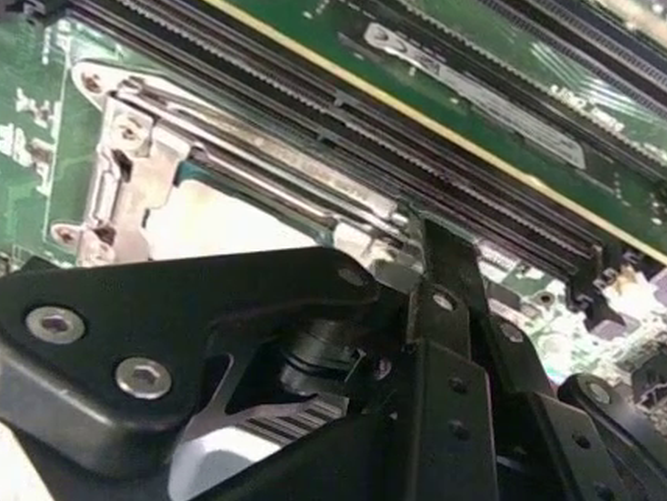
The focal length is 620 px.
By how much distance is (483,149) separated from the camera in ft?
0.350

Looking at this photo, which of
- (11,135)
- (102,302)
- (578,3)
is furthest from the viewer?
(11,135)

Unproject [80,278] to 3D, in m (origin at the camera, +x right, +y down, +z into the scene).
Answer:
(-0.033, 0.004, 0.085)

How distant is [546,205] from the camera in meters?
0.143

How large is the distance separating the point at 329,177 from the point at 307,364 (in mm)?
59

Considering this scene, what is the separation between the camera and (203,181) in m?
0.160

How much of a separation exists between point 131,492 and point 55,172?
13.0 cm

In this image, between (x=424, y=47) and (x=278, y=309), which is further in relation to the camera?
(x=424, y=47)

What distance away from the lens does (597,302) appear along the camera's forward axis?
0.144m

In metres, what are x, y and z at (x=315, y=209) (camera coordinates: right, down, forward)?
(-0.004, -0.010, 0.160)

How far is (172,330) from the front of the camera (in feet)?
0.274

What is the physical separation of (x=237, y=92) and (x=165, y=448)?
94mm

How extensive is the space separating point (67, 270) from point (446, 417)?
0.054 metres

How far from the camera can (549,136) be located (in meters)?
0.119

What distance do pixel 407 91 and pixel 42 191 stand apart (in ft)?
0.404

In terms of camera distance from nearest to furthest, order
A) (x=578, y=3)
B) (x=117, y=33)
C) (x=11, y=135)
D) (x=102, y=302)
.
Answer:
(x=102, y=302), (x=578, y=3), (x=117, y=33), (x=11, y=135)

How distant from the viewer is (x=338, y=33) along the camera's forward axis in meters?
0.110

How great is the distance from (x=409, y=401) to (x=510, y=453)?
0.077 feet

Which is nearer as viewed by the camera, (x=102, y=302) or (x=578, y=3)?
(x=102, y=302)

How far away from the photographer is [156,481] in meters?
0.075

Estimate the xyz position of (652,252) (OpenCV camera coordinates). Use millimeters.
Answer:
(59, 0, 109)

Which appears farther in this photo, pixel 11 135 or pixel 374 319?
pixel 11 135

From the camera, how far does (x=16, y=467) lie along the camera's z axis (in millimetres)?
73
